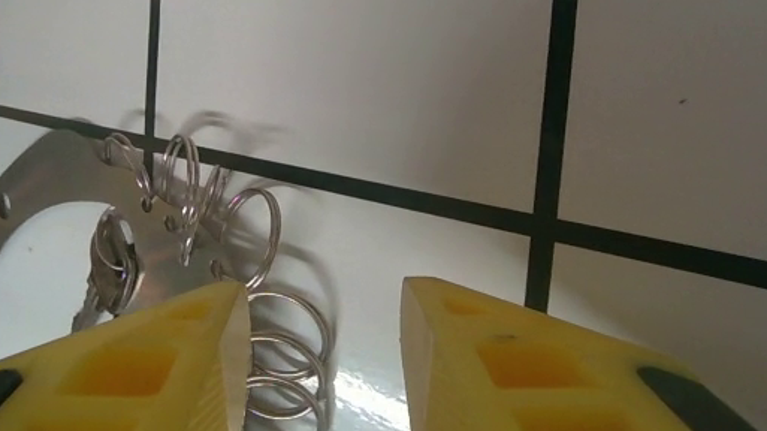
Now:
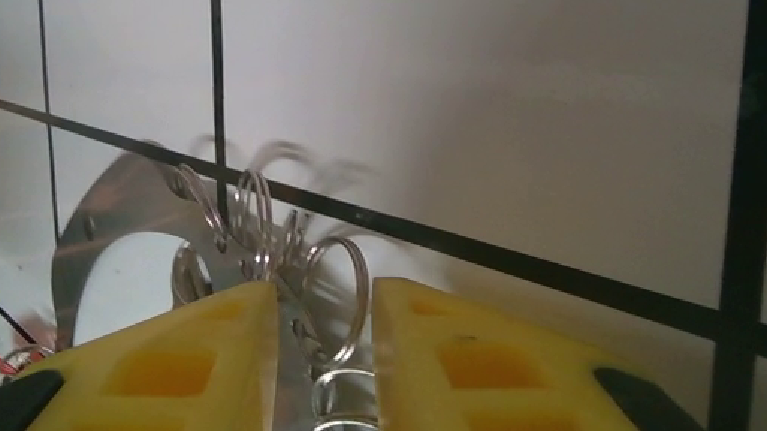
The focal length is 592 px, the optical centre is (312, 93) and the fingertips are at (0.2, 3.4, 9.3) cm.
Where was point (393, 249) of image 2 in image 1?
[301, 194]
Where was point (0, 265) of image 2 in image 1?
out of view
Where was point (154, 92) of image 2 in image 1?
[87, 73]
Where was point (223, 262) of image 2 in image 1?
[148, 220]
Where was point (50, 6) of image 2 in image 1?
out of view
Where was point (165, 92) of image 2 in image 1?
[98, 72]
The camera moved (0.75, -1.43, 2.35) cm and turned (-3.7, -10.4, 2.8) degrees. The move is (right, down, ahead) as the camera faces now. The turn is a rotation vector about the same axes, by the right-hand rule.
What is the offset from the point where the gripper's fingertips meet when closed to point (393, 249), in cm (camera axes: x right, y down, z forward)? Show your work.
Same point in image 1: (301, 194)
Lens distortion: small
With the camera's turn undone = (301, 194) rotated by (3.7, 10.4, -2.8) degrees = (413, 154)
Shift in y = 154 - 249 = -95 px
Pixels from centre = 154 - 93 = 61 px
Depth = (focal length * move down - pixels from centre * move ahead) / shift = (592 * (-1.43) - 61 * 2.35) / (-95) = (-846.56 - 143.35) / (-95) = -989.91 / (-95) = 10.4 cm
Right of the camera = (x - centre x) * depth / focal length = (393 - 312) * 10.4 / 592 = 1.4 cm
Down from the camera = (y - centre y) * depth / focal length = (249 - 93) * 10.4 / 592 = 2.7 cm
Offset = (right, down, depth) - fingertips = (1.4, 2.7, 10.4) - (0.2, 3.4, 9.3) = (1.2, -0.7, 1.1) cm
Between the fingers? maybe
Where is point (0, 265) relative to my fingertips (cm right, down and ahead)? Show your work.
Same point in image 1: out of view, so can't triangulate
Estimated depth ~ 26.3 cm
Right of the camera ~ -14.0 cm
Down from the camera ~ 7.7 cm
Offset = (right, down, depth) - fingertips = (-14.0, 7.7, 26.3) - (0.2, 3.4, 9.3) = (-14.2, 4.3, 17.0) cm
Between the fingers? no
